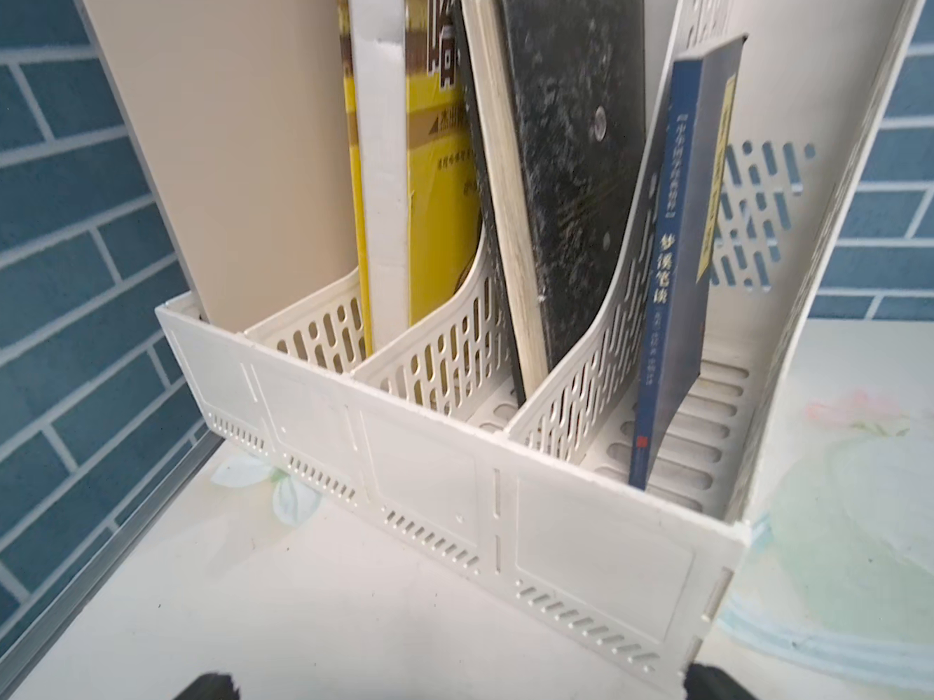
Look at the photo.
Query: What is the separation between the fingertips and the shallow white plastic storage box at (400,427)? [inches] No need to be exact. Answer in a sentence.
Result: Measured from the fingertips, the shallow white plastic storage box at (400,427) is 4 inches away.
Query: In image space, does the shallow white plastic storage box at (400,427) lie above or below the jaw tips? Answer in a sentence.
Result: The shallow white plastic storage box at (400,427) appears above the jaw tips in the shot.
